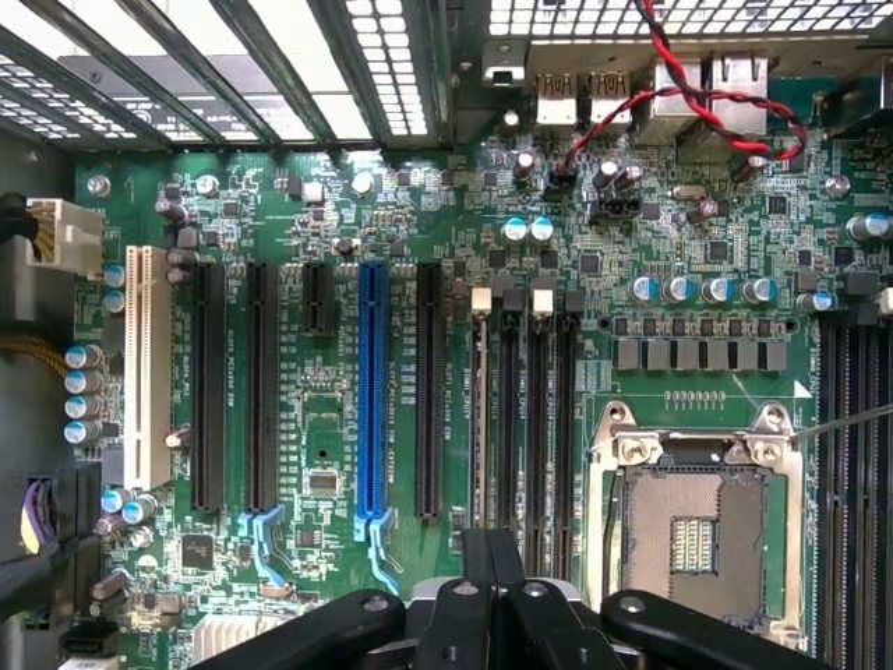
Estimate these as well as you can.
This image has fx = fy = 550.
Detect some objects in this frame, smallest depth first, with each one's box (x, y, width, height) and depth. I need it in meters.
1. silver cylindrical capacitor: [685, 200, 34, 25]; 0.186 m
2. silver cylindrical capacitor: [613, 165, 30, 26]; 0.187 m
3. silver cylindrical capacitor: [846, 212, 47, 29]; 0.187 m
4. silver cylindrical capacitor: [592, 159, 28, 31]; 0.187 m
5. silver cylindrical capacitor: [730, 155, 37, 29]; 0.187 m
6. black memory slot: [553, 314, 27, 267]; 0.187 m
7. silver cylindrical capacitor: [742, 278, 35, 26]; 0.189 m
8. silver cylindrical capacitor: [700, 278, 34, 26]; 0.190 m
9. white expansion slot: [123, 246, 50, 244]; 0.190 m
10. black memory slot: [525, 315, 26, 261]; 0.191 m
11. black expansion slot: [414, 262, 31, 256]; 0.193 m
12. green computer motherboard: [77, 131, 812, 539]; 0.193 m
13. black expansion slot: [244, 264, 35, 248]; 0.194 m
14. silver cylindrical capacitor: [63, 420, 40, 25]; 0.197 m
15. silver cylindrical capacitor: [64, 395, 38, 25]; 0.197 m
16. black expansion slot: [190, 264, 37, 248]; 0.197 m
17. silver cylindrical capacitor: [121, 494, 37, 31]; 0.197 m
18. silver cylindrical capacitor: [66, 343, 37, 27]; 0.197 m
19. silver cylindrical capacitor: [100, 489, 37, 25]; 0.198 m
20. silver cylindrical capacitor: [91, 568, 39, 34]; 0.201 m

